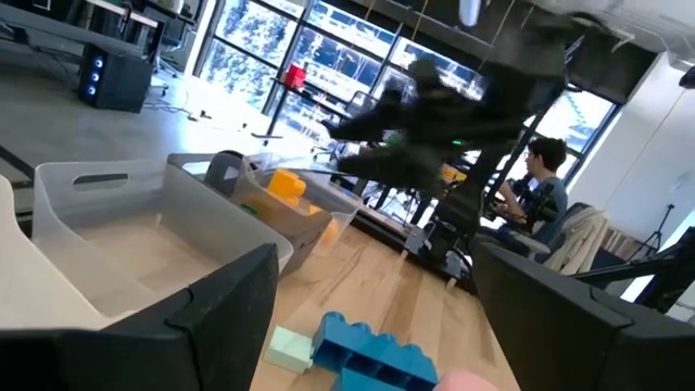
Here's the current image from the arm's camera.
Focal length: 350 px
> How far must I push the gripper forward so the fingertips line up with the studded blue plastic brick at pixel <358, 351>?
17.1 cm.
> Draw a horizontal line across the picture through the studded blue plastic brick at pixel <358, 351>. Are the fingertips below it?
No.
